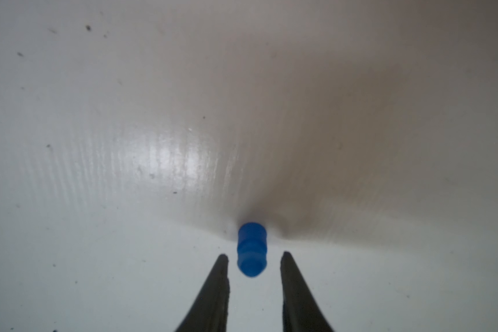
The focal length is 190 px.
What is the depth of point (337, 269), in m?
0.119
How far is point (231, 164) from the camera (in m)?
0.093
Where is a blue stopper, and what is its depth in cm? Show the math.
Location: (252, 233)
Endpoints: (237, 250), (267, 250)
Apparent size = 267 - 237 = 30 px
True size ≈ 1.5 cm
Distance from the camera = focal length · true size / apparent size = 190 · 1.5 / 30 = 9.5 cm
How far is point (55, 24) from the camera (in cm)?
7.0
